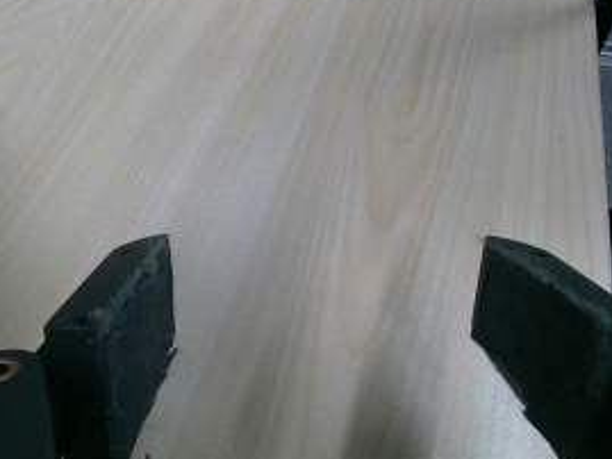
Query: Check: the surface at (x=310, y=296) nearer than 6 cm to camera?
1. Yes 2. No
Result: 2. No
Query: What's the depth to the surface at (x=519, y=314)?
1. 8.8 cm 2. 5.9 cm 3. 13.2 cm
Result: 1. 8.8 cm
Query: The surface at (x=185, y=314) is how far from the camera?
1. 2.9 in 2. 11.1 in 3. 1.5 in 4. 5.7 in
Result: 4. 5.7 in
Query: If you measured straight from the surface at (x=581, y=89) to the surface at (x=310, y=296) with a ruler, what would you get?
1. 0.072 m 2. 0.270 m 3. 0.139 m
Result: 3. 0.139 m
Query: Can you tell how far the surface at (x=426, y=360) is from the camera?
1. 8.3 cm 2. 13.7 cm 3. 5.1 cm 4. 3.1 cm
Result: 2. 13.7 cm
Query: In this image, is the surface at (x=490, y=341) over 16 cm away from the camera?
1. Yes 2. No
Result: 2. No
